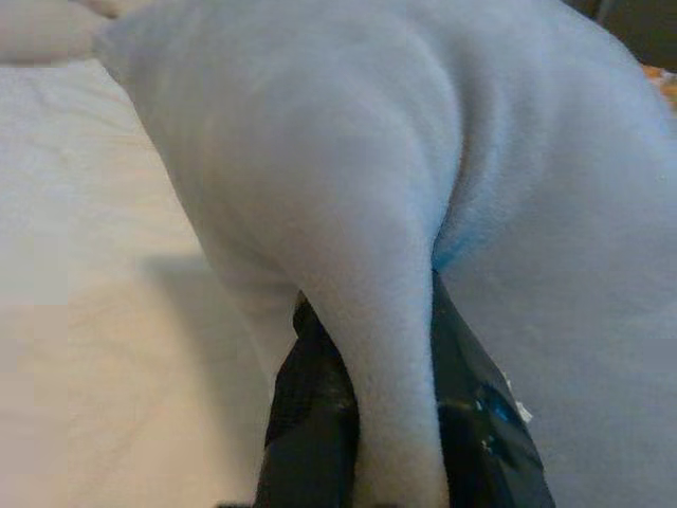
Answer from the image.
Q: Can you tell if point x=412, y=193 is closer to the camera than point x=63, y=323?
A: yes
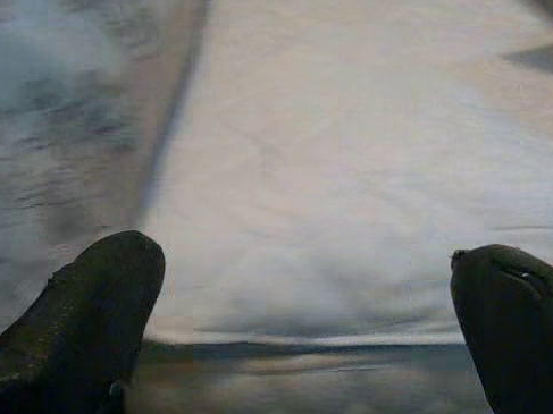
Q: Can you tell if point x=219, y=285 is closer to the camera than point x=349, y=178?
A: yes
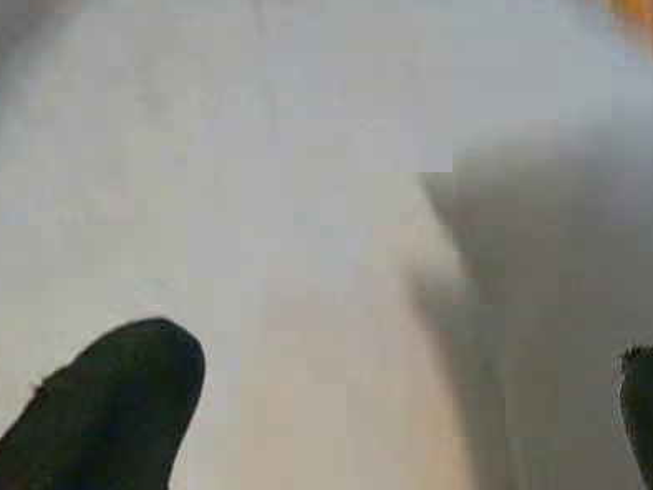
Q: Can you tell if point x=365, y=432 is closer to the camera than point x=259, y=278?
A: yes
